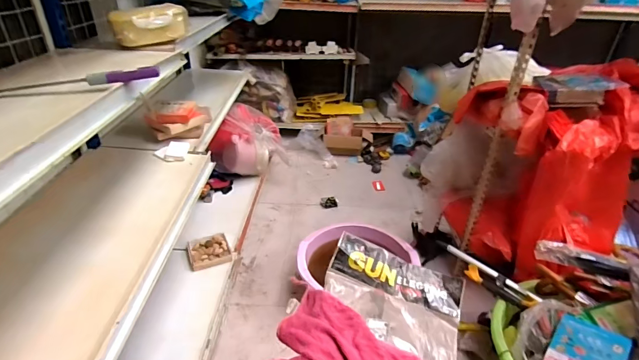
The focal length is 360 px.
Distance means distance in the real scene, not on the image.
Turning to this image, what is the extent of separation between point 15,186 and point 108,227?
1.221 feet

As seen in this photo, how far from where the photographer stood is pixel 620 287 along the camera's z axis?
87.2 centimetres

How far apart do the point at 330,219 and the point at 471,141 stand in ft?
2.36

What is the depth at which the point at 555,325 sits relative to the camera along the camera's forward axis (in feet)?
2.94

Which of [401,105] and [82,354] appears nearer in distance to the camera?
[82,354]

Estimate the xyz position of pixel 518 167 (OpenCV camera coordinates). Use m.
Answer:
(0.639, -0.040, 1.146)

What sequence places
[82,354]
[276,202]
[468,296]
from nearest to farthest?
1. [82,354]
2. [468,296]
3. [276,202]

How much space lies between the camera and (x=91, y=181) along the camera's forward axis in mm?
971

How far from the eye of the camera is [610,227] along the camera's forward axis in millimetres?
1044

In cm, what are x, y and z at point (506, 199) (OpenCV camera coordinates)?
(61.9, 6.3, 118.6)

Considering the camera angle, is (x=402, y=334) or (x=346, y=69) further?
(x=346, y=69)

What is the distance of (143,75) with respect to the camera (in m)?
0.68

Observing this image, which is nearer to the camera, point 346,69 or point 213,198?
point 213,198

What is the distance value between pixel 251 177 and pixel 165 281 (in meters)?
0.65

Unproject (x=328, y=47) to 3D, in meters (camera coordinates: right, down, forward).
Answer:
(0.052, -0.784, 2.124)

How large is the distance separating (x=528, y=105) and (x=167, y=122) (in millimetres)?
1034

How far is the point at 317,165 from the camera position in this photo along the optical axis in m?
2.07

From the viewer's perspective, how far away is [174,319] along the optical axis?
1.04 meters

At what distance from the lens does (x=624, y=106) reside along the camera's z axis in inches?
36.85

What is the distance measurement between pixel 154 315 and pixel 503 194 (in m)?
1.16

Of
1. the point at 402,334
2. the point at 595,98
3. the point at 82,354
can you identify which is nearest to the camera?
the point at 402,334

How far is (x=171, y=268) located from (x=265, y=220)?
0.51 metres

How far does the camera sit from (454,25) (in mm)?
2603
